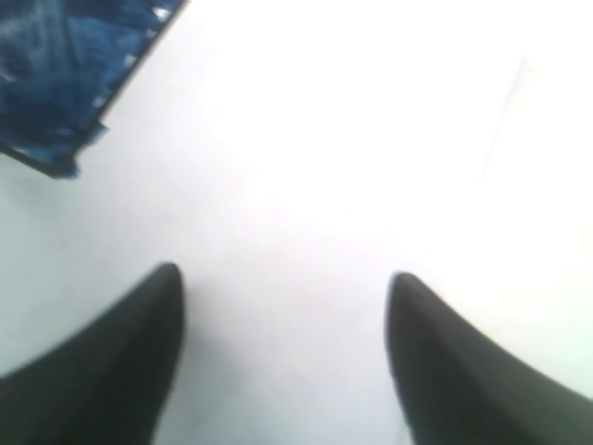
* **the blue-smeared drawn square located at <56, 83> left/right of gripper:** left
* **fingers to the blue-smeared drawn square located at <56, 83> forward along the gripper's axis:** 4 centimetres
